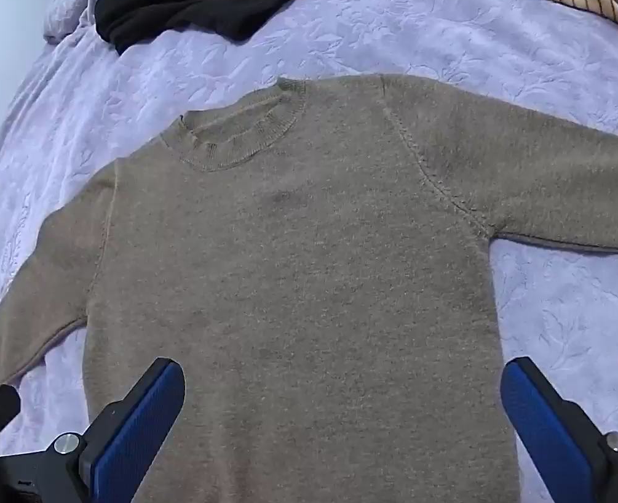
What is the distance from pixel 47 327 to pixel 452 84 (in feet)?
1.70

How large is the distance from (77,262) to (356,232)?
0.31 metres

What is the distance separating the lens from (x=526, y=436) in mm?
80

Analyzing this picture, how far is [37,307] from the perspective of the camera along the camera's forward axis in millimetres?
382

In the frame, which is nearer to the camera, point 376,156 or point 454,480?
point 454,480

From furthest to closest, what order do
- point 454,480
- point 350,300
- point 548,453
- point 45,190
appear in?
point 45,190 → point 350,300 → point 454,480 → point 548,453

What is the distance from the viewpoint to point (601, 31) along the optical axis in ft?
0.92

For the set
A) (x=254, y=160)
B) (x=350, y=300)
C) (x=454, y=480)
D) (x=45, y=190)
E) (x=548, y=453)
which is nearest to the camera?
(x=548, y=453)

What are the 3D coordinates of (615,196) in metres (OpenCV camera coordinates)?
(0.246, -0.046, 0.231)

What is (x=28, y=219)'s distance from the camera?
0.47 m

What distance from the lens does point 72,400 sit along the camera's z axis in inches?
13.37

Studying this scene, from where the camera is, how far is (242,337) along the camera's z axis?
0.971 ft

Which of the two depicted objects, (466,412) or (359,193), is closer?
(466,412)

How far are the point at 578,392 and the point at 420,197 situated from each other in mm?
193

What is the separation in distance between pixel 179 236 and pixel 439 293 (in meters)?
0.24

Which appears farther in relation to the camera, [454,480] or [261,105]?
[261,105]

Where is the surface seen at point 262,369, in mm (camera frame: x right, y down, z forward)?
(-36, 90, 281)

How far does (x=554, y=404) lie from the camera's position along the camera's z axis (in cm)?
7.0

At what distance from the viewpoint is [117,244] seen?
365 mm

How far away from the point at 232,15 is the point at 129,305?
1.270 ft

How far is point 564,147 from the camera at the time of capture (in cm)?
26.2

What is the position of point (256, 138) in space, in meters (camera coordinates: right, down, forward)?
(-0.052, -0.110, 0.359)

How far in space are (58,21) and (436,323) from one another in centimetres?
105.3
